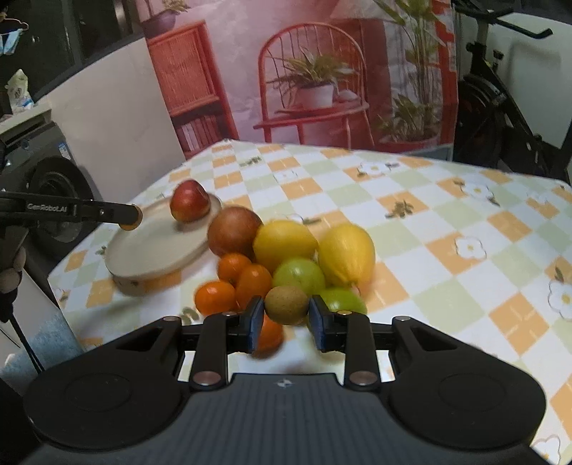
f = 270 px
Of the bench at (447, 229) and pixel (163, 233), the more distant from the viewpoint is pixel (163, 233).
Of the round cream plate at (157, 247) and pixel (423, 254), the more distant from the viewpoint is the round cream plate at (157, 247).
Of pixel (155, 66) and pixel (267, 341), the more distant from the viewpoint is pixel (155, 66).
Of pixel (349, 246) and pixel (396, 29), the more distant from the viewpoint is pixel (396, 29).
Pixel (107, 71) appears at a camera distance of 33.1 in.
The distance from the bench at (447, 229) to pixel (155, 66) is 36.4 in.
